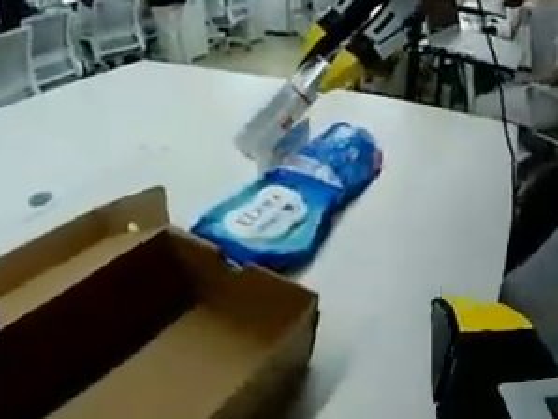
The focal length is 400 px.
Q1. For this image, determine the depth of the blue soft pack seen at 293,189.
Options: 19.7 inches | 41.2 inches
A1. 19.7 inches

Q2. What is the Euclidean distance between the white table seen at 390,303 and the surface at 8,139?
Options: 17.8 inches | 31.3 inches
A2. 31.3 inches

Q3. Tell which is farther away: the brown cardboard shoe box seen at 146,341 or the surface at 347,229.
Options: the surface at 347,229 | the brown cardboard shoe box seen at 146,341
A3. the surface at 347,229

